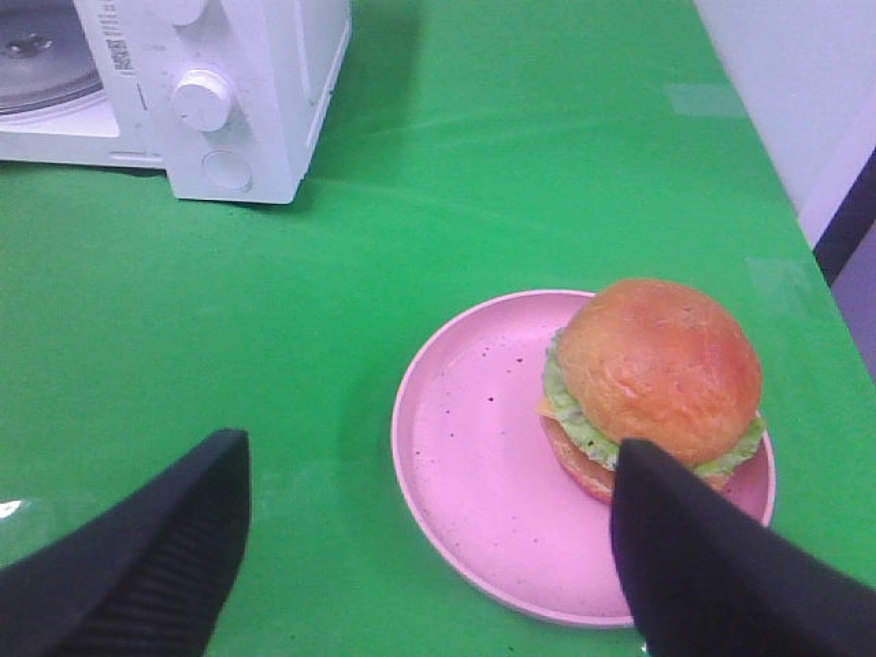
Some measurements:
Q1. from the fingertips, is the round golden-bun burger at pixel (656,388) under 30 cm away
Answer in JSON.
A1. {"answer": true}

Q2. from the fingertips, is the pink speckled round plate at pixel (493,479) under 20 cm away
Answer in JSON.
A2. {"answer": false}

